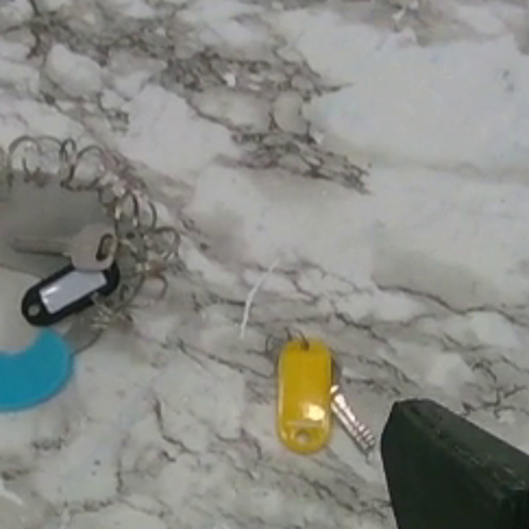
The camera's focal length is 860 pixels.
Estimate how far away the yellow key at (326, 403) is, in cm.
36.0
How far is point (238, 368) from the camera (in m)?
0.37
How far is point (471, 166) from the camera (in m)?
0.38
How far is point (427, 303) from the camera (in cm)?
36.3
